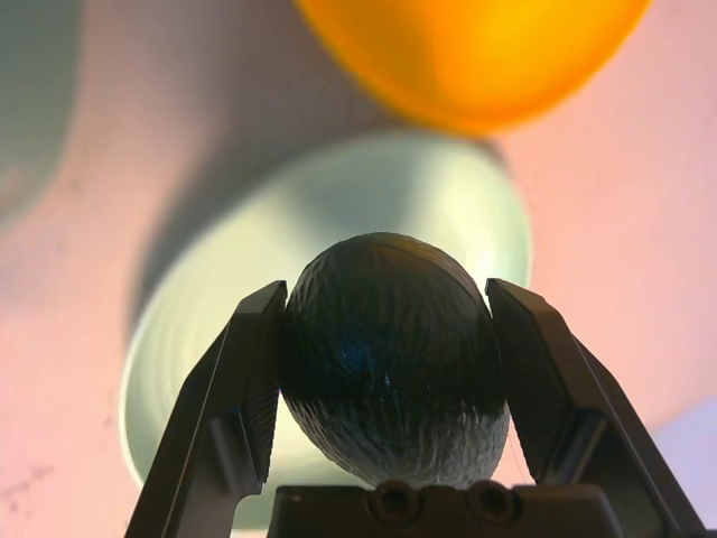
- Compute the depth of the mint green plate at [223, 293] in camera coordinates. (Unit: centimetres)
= 17
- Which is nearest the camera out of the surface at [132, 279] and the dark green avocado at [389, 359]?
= dark green avocado at [389, 359]
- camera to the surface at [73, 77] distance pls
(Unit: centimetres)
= 12
